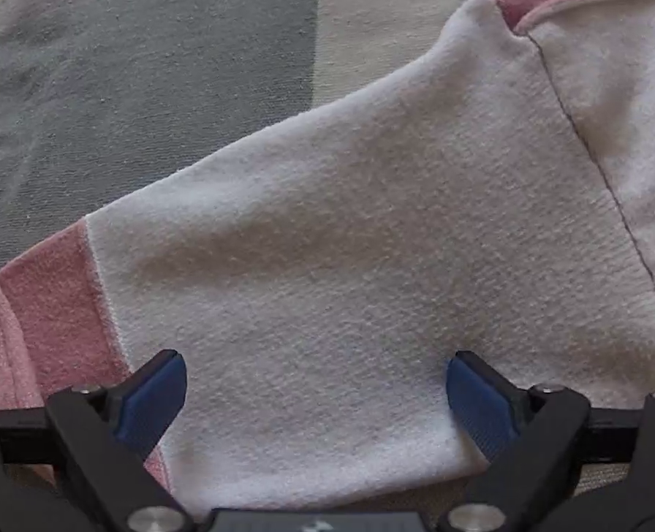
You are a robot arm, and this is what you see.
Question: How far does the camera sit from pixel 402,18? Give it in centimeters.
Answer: Approx. 20.9 centimeters

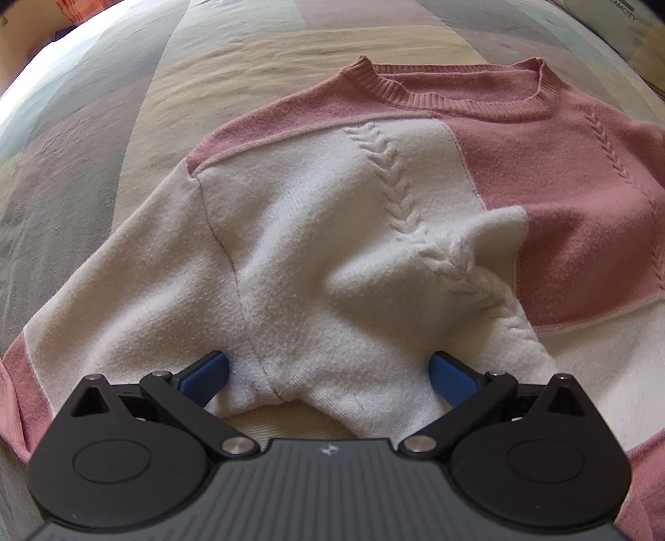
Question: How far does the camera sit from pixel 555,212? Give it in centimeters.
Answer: Approx. 13.4 centimeters

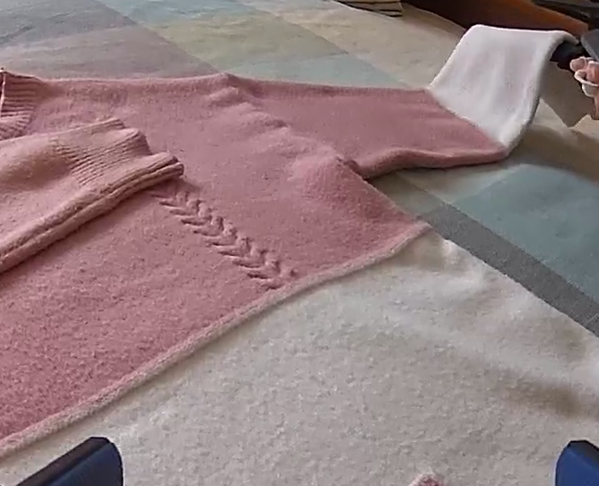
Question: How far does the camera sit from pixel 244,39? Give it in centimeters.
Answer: Approx. 61.0 centimeters

